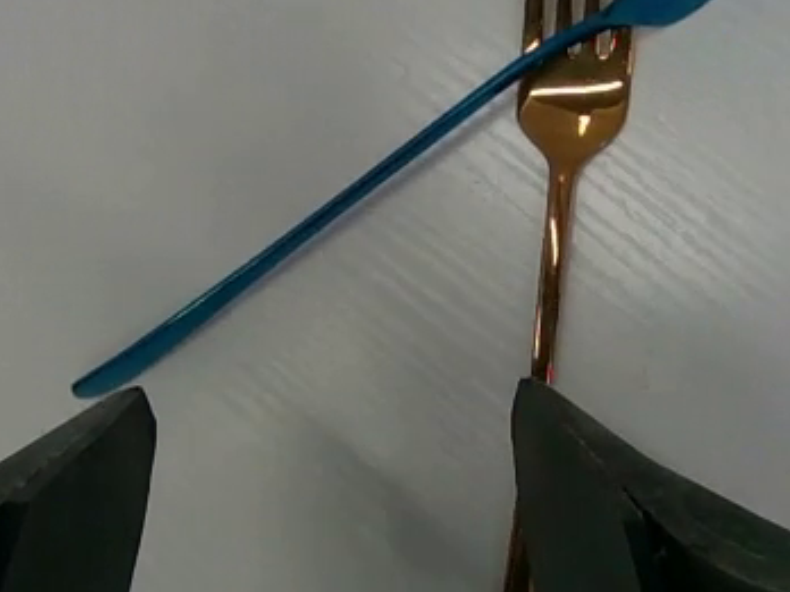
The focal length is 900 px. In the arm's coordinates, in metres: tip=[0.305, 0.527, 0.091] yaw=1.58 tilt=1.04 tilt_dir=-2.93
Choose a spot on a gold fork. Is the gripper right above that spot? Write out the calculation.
Gold fork: pixel (577, 96)
Spot straight below the gripper: (422, 404)
Gap right in the picture ~ 0.039 m
Gap up in the picture ~ 0.065 m
Picture right, in the arm's axes = (cos(yaw), sin(yaw)) = (cos(1.58), sin(1.58)) = (-0.009, 1.000)
Picture up, in the arm's axes = (-sin(yaw), cos(yaw)) = (-1.000, -0.009)
Move = gap right * picture right + gap up * picture up = 0.039 * (-0.009, 1.000) + 0.065 * (-1.000, -0.009) = (-0.065, 0.038) m
New position = tip + move = (0.305, 0.527) + (-0.065, 0.038) = (0.240, 0.565) m
Distance to move = sqrt((-0.065)**2 + 0.038**2) = 0.075 m
Lined up (within 0.02 m)? 0.075 >= 0.02, so no
